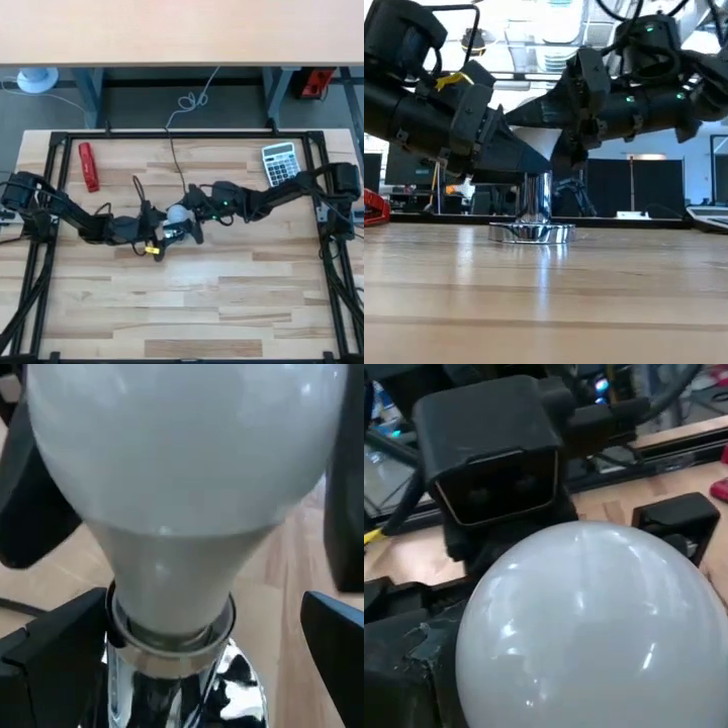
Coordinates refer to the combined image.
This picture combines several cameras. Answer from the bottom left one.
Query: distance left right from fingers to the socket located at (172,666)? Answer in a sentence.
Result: The lateral move that lines the hand up with the socket located at (172,666) is 0.011 m to the left.
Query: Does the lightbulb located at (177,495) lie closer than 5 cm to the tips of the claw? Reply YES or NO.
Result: NO
